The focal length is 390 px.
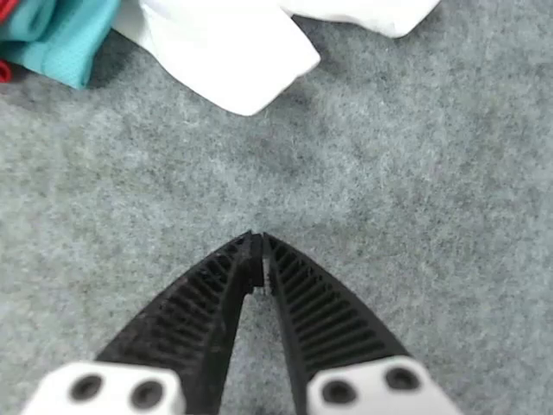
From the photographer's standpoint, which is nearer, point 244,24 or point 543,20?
point 244,24

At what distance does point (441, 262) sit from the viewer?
14.5 centimetres

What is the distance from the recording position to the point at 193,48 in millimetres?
117

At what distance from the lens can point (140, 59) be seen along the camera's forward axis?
0.436ft

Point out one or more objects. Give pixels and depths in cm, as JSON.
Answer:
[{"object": "teal shirt", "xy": [53, 35], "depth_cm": 11.7}]

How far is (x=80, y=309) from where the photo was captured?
5.18 inches

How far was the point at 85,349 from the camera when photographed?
13.2 cm

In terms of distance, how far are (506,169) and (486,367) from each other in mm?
74

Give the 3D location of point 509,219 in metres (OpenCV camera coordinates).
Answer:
(0.089, 0.007, 0.148)

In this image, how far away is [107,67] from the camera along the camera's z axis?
5.18 inches

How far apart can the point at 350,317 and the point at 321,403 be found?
0.086ft

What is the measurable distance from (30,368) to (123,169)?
7.2 centimetres

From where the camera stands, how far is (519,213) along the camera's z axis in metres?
0.149

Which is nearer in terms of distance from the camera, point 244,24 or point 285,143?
point 244,24

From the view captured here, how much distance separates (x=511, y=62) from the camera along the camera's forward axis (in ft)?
0.482

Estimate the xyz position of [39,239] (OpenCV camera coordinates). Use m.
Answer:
(-0.077, 0.013, 0.130)

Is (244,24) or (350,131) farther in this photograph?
(350,131)

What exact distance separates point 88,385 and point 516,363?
15.1 cm
